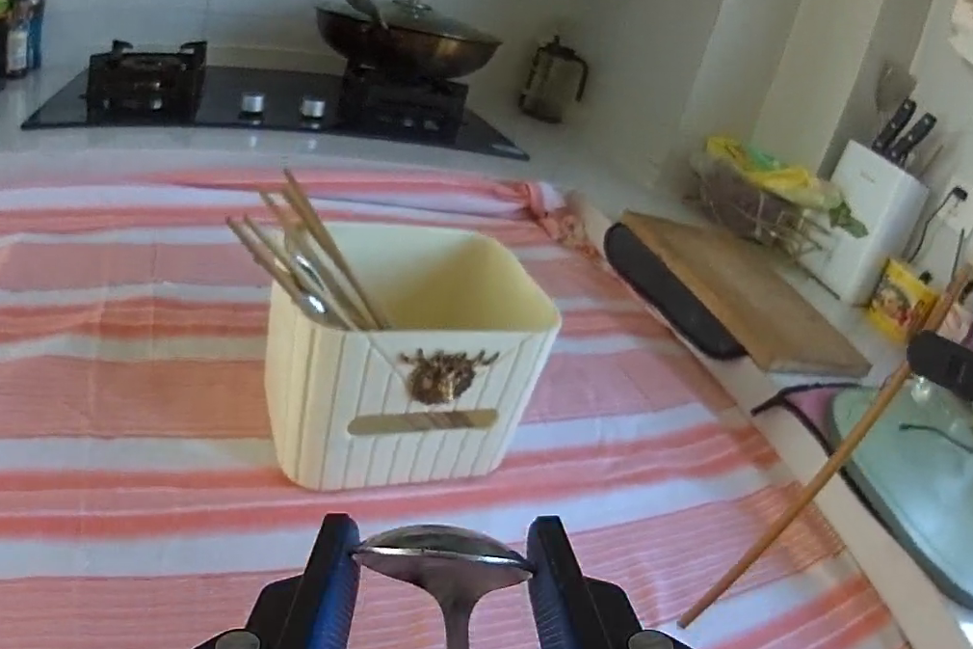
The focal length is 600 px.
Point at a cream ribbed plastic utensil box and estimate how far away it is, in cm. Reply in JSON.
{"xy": [473, 337], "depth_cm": 31.8}
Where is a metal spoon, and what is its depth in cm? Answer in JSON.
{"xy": [457, 562], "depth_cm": 11.5}
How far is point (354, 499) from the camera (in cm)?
36.4
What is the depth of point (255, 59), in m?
1.039
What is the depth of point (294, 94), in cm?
87.7
